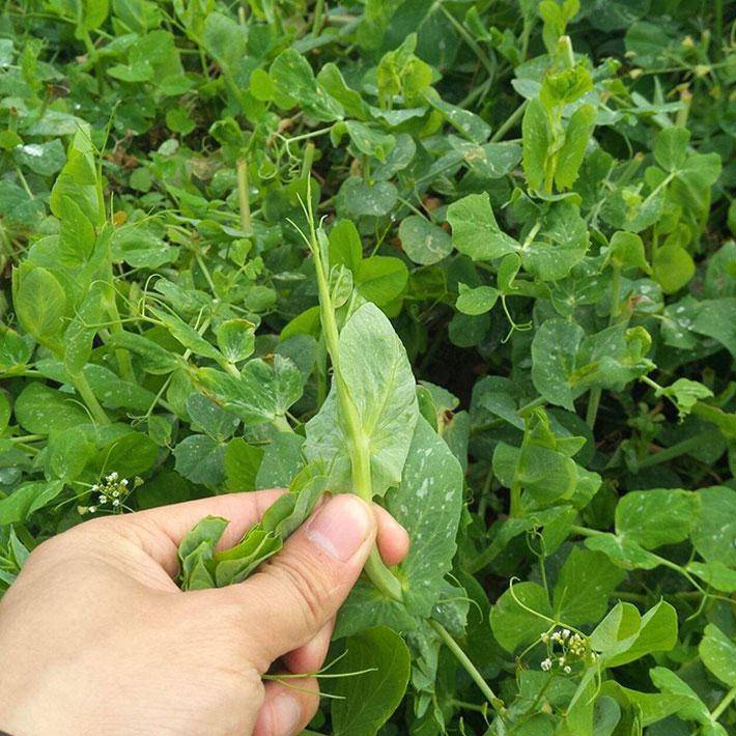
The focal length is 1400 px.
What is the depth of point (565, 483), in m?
0.522
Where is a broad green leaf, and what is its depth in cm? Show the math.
Pixel: (427, 516)
Edge pixels: (423, 614), (427, 423)
Apparent span = √((427 - 423)² + (614 - 423)²) = 191 px
True span ≈ 6.4 cm
Depth = focal length · true span / apparent span = 1400 · 6.4 / 191 = 46.9 cm
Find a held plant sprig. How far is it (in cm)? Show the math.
Pixel: (344, 397)
Edge pixels: (310, 179), (388, 596)
Apparent span = √((388 - 310)² + (596 - 179)²) = 424 px
True span ≈ 13.6 cm
Depth = focal length · true span / apparent span = 1400 · 13.6 / 424 = 44.9 cm
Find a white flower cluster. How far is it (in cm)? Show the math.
Pixel: (110, 492)
Edge pixels: (79, 512), (139, 478)
Apparent span = √((139 - 79)² + (512 - 478)²) = 69 px
True span ≈ 2.6 cm
Depth = focal length · true span / apparent span = 1400 · 2.6 / 69 = 52.8 cm
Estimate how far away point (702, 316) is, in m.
0.601
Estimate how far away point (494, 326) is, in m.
0.627
